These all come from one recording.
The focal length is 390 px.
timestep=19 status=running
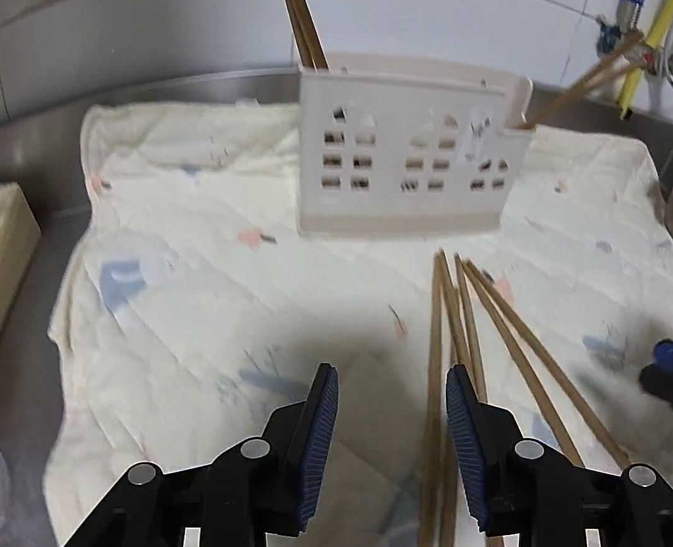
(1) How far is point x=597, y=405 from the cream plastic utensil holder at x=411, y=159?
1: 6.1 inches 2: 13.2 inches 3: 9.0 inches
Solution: 3
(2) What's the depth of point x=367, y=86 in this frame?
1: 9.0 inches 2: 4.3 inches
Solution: 1
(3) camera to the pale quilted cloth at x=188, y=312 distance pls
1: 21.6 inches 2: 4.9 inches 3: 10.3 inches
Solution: 3
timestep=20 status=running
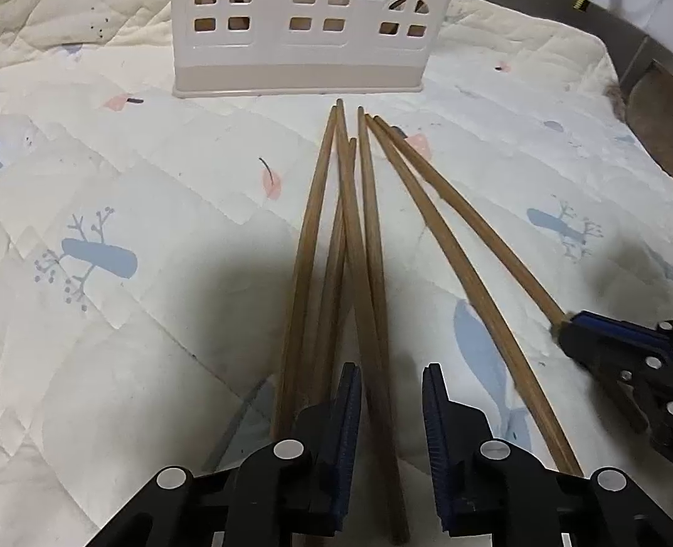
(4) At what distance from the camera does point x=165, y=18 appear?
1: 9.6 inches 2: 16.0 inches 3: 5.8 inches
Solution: 1
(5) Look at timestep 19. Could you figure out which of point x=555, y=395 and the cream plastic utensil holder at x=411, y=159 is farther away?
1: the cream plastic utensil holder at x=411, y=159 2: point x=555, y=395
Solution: 1
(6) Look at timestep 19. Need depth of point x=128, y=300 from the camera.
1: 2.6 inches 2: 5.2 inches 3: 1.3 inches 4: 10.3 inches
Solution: 4
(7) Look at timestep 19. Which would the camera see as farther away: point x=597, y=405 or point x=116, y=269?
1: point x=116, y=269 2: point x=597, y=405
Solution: 1
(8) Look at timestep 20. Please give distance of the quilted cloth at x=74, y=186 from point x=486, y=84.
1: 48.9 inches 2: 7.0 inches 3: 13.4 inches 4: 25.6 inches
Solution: 3
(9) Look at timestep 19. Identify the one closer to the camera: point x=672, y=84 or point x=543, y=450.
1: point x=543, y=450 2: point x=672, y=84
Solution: 1
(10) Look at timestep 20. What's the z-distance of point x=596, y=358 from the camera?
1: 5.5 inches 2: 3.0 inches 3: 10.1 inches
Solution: 1
